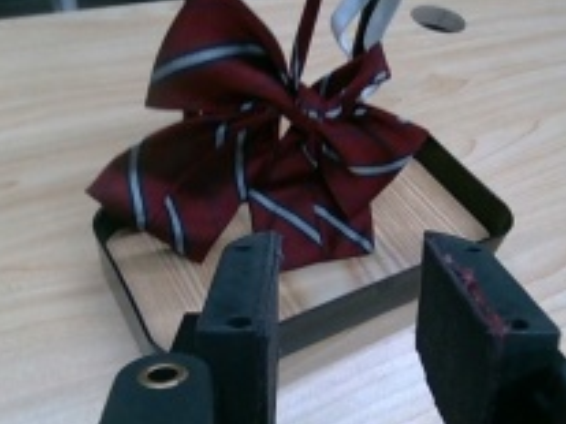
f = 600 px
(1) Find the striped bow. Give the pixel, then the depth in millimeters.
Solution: (261, 160), 280 millimetres
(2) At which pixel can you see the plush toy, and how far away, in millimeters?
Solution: Not found.
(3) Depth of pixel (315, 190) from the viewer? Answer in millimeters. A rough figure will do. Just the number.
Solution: 297
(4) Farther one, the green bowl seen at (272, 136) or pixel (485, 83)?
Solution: No green bowl in view.
